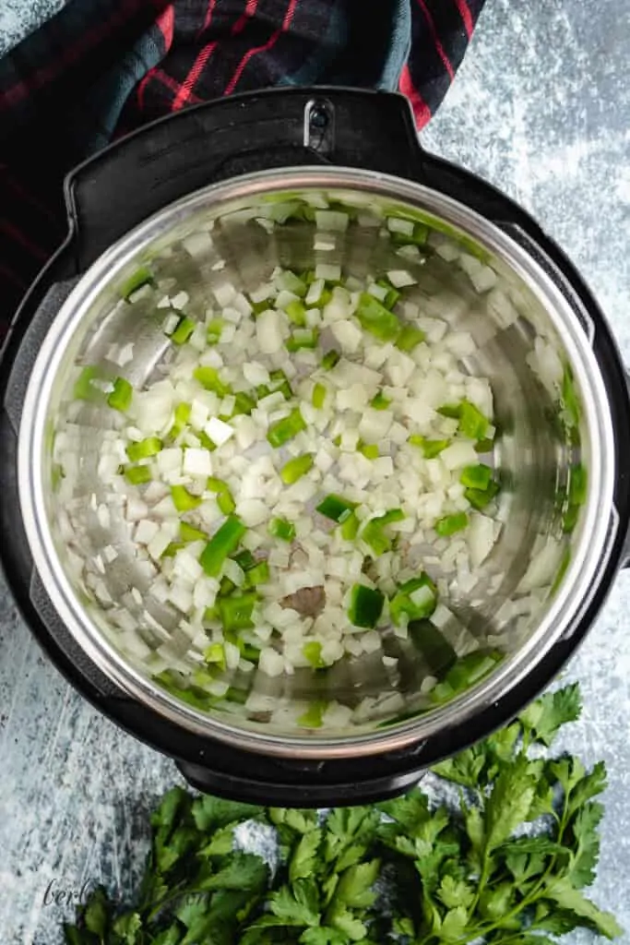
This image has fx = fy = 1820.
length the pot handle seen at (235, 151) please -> 13.9 centimeters
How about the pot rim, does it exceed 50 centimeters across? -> Nope
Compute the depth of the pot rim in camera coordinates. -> 70.8 centimeters
